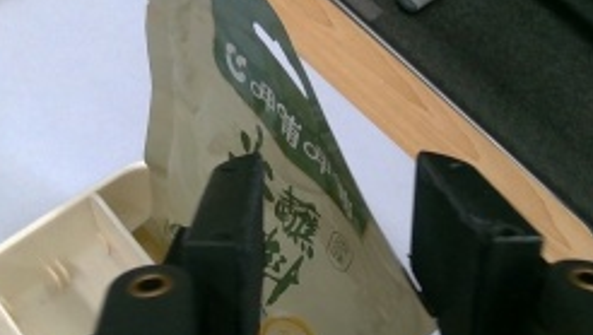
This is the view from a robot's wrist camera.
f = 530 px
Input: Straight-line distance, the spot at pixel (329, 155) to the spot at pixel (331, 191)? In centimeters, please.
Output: Around 0.9 cm.
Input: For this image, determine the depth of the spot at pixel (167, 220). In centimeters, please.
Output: Around 21.6 cm.
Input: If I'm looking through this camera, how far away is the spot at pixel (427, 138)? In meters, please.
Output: Around 0.360 m.
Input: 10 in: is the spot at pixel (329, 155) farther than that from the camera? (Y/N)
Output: N.
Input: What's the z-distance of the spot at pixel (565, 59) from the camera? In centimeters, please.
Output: Around 150.8 cm.
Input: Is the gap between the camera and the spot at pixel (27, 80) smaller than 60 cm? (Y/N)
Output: Y.
